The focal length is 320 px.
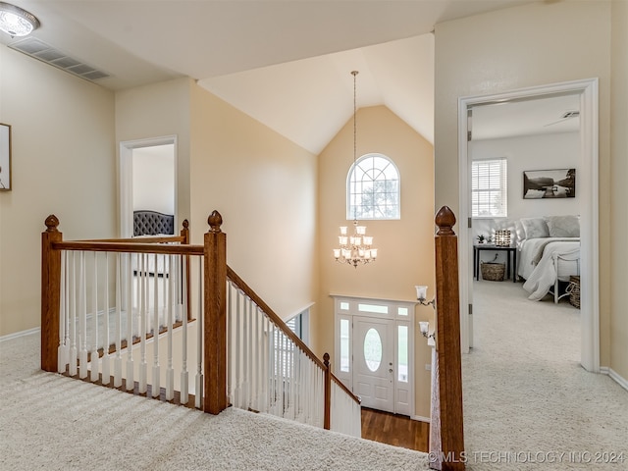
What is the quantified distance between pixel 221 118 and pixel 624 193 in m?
3.87

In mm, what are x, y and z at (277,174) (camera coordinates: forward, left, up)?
(5414, 626, 1043)

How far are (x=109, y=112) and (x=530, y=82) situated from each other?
14.1 feet

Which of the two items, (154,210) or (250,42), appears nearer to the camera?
(250,42)

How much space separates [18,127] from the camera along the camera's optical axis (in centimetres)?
301

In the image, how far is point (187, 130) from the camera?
345cm

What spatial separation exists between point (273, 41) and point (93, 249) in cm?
222

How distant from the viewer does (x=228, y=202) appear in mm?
4125

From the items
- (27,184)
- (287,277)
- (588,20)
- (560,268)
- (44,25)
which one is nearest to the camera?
(588,20)

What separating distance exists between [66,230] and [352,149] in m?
5.25

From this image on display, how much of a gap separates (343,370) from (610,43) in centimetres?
645

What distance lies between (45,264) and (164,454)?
5.57 ft

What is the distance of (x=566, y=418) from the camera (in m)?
1.65

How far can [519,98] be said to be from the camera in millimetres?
2361

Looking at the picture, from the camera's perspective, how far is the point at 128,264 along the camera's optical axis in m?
2.08

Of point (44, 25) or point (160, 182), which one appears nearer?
point (44, 25)

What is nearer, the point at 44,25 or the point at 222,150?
the point at 44,25

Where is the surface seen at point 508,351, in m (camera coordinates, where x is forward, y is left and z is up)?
(2.54, -1.55, -0.93)

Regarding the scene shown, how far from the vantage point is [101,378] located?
7.43 feet

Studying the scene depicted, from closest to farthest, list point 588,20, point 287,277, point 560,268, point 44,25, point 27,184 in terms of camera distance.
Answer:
point 588,20, point 44,25, point 27,184, point 560,268, point 287,277

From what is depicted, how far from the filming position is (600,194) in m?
2.16

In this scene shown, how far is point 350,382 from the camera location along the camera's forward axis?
22.1 ft

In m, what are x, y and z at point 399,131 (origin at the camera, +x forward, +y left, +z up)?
(6.45, -1.74, 2.10)
